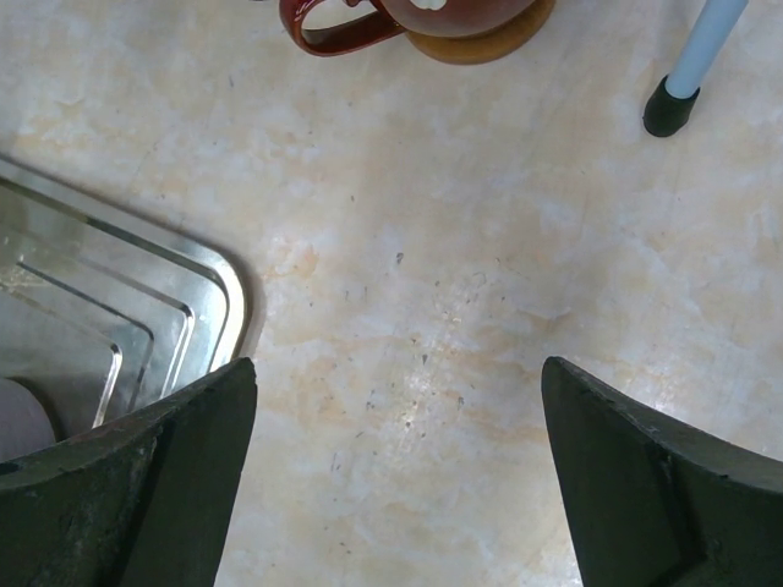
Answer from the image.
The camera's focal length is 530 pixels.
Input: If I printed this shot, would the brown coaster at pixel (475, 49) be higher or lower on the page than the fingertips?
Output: Higher
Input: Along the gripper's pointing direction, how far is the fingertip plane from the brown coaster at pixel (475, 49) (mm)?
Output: Approx. 192 mm
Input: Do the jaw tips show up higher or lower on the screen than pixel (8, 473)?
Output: Higher
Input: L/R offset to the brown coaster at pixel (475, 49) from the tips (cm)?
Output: 3.7 cm to the right
